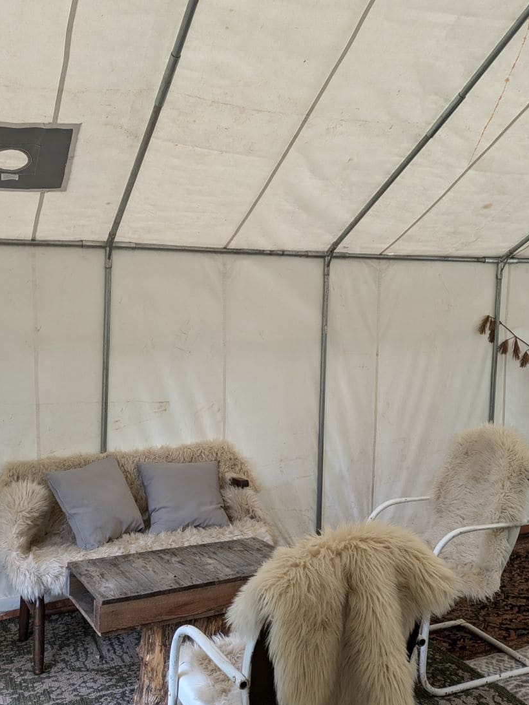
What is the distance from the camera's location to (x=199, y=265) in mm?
4437

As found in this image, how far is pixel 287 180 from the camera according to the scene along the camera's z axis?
147 inches

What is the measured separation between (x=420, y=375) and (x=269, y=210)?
176 cm

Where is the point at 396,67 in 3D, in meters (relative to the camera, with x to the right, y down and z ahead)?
(0.54, -1.15, 3.06)

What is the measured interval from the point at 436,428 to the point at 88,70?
3.41 metres

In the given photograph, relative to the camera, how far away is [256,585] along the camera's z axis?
2.04 m

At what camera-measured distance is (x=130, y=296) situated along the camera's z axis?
4.30 meters

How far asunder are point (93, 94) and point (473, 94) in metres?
1.61

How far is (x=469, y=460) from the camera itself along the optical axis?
3.78 metres

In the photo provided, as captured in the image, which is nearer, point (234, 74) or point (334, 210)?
point (234, 74)

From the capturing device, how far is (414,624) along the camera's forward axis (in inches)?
87.9

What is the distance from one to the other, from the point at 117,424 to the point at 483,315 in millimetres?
2614

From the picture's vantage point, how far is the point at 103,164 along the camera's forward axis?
3390mm

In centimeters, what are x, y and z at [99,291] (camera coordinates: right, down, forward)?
(-89, -33, 424)

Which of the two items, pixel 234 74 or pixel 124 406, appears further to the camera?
pixel 124 406

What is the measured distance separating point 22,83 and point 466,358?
11.6 feet

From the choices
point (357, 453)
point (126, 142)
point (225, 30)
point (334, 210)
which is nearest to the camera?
point (225, 30)

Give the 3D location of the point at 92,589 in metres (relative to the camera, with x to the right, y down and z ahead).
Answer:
(-0.66, 0.91, 3.09)

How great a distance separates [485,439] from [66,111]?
2.36m

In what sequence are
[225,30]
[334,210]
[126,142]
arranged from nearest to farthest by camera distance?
[225,30] → [126,142] → [334,210]

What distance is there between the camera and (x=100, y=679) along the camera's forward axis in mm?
3474

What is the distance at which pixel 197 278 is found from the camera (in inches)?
175

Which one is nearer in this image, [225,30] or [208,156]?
[225,30]
